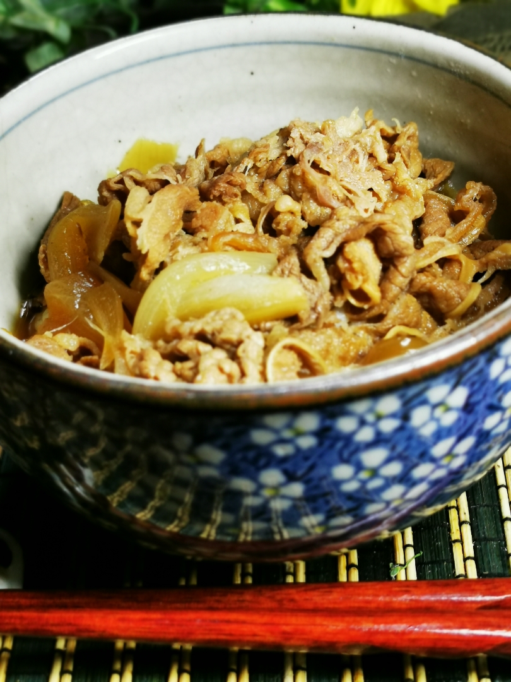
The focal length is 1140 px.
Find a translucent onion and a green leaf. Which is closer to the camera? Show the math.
Translucent onion: pixel (188, 280), depth ≈ 25.1 cm
Green leaf: pixel (43, 56), depth ≈ 45.3 cm
Compare the depths: 25.1 < 45.3
Closer: translucent onion
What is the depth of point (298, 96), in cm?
31.0
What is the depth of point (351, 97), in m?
0.31
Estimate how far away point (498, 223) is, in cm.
28.7
